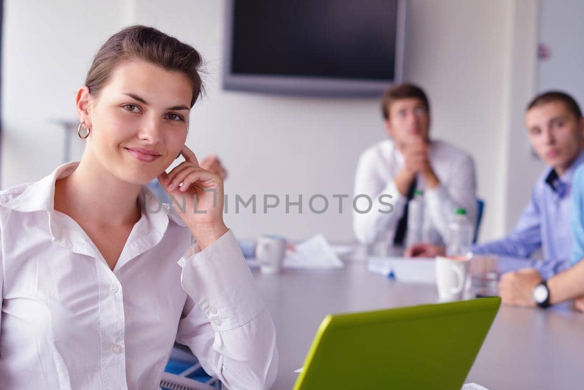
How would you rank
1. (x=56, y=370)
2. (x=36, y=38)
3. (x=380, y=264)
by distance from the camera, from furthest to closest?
(x=36, y=38) → (x=380, y=264) → (x=56, y=370)

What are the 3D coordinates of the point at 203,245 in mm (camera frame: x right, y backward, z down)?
(-163, -1408, 92)

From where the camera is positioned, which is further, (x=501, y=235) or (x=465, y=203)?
(x=501, y=235)

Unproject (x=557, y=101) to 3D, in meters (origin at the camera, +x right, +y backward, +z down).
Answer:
(1.14, -3.36, -0.40)

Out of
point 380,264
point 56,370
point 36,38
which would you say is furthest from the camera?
point 36,38

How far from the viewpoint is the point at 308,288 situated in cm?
222

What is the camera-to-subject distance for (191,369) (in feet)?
7.30

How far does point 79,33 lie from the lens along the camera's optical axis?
4971 mm

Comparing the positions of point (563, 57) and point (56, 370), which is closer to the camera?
point (56, 370)

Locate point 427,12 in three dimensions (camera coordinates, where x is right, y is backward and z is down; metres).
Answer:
(0.89, -5.13, -1.21)

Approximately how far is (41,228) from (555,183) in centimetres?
252

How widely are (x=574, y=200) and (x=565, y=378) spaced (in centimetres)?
133

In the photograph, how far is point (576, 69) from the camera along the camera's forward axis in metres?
5.15

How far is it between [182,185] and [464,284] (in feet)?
3.34

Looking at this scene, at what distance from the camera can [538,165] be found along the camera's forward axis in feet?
16.9

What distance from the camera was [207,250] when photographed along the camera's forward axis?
1367 millimetres

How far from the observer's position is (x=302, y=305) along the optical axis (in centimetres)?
198

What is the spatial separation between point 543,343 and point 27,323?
3.56 feet

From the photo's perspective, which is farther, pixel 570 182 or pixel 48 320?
pixel 570 182

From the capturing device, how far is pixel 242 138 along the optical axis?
5.05 meters

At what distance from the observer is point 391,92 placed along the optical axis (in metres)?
3.64

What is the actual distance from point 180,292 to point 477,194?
13.3 ft

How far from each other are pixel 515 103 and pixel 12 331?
4.40m
